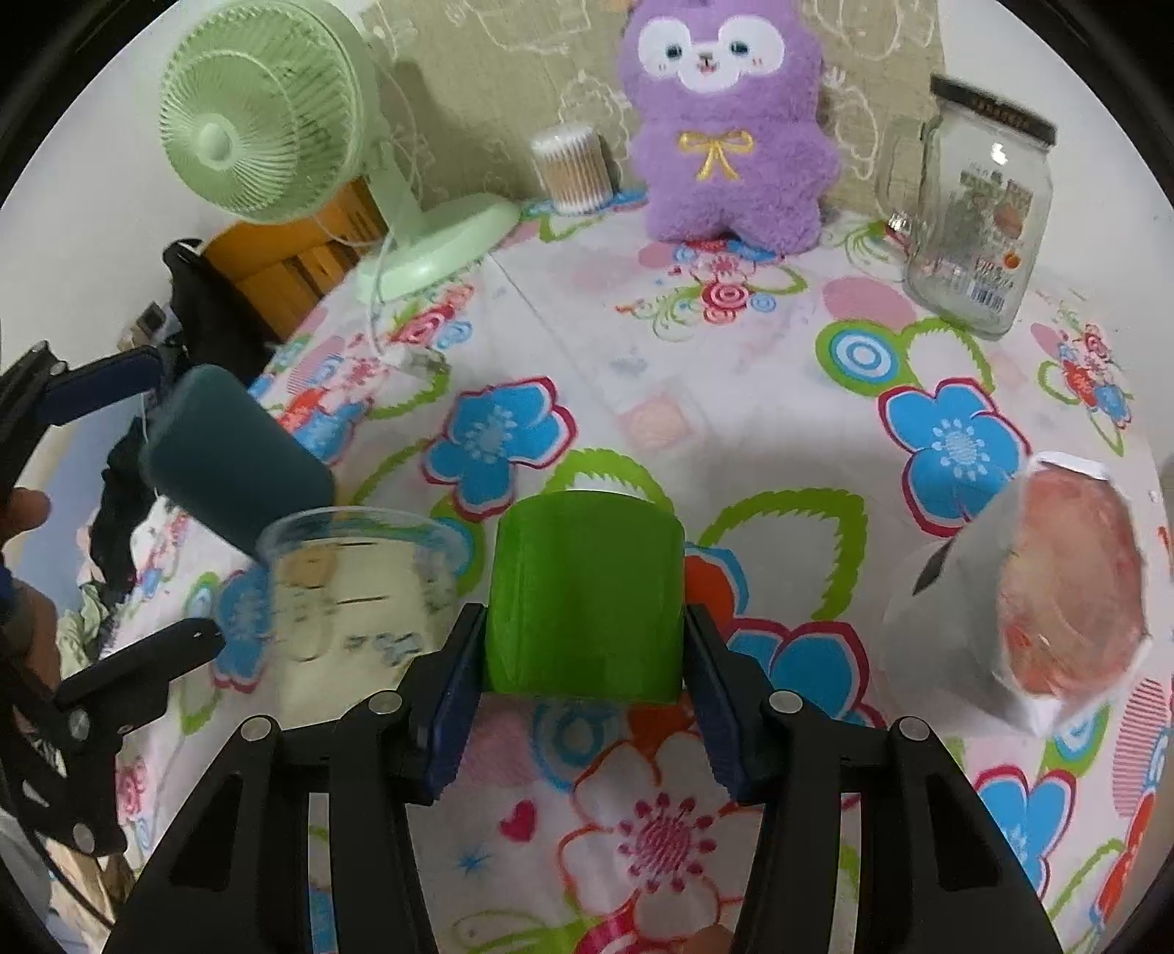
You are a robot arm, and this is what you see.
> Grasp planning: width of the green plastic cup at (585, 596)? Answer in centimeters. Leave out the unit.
4.7
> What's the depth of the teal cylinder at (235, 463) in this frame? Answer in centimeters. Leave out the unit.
14.3
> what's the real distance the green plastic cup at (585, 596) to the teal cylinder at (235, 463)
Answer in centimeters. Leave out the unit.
15.3
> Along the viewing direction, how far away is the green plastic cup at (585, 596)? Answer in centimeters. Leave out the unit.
9.6
